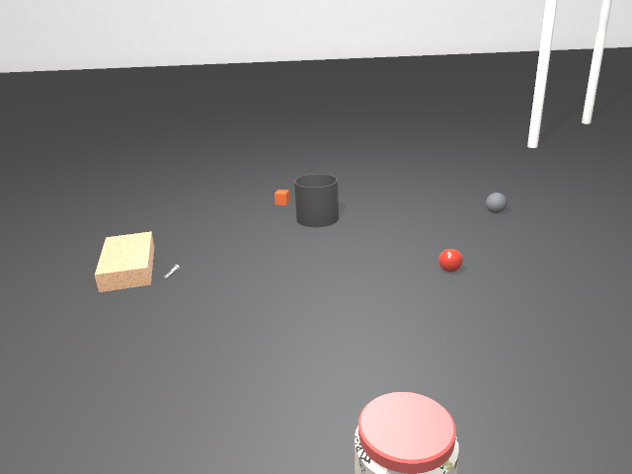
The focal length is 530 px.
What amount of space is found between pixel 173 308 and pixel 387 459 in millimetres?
493

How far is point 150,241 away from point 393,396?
0.635 meters

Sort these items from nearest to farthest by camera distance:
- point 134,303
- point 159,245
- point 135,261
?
point 134,303, point 135,261, point 159,245

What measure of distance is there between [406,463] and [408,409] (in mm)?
57

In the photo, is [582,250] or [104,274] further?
[582,250]

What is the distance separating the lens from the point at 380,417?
0.453 m

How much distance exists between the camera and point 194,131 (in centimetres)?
190.5

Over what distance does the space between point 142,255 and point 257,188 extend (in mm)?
456

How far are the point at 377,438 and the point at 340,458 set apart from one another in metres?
0.129

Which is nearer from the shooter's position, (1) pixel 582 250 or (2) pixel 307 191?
(1) pixel 582 250

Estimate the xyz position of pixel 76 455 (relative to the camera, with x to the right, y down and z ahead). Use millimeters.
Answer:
(-253, 231, 560)

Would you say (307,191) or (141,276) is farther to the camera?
(307,191)

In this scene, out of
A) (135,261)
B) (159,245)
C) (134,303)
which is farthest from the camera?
(159,245)

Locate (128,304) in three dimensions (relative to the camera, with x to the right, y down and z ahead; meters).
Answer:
(-0.295, 0.107, 0.835)

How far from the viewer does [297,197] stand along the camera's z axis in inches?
42.33

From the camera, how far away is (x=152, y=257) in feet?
3.176

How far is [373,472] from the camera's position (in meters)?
0.426

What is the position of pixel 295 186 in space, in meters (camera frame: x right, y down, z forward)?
(-0.041, -0.103, 1.072)

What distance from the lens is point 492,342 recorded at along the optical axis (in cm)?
70.8

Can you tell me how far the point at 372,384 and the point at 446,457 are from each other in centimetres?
22.2

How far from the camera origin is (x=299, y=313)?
791 millimetres

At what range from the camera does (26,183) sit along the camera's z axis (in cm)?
143.3

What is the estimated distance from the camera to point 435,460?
41.4 centimetres
